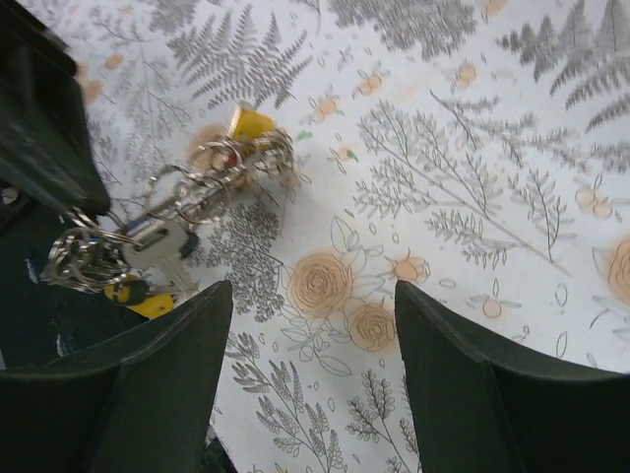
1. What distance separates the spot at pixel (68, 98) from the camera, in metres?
0.166 metres.
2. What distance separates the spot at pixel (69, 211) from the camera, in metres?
0.134 metres.
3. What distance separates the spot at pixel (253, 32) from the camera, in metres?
0.325 metres.
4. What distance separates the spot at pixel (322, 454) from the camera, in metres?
0.208 metres.
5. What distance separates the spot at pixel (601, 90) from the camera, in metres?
0.215 metres.
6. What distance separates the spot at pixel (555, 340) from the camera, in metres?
0.188 metres.
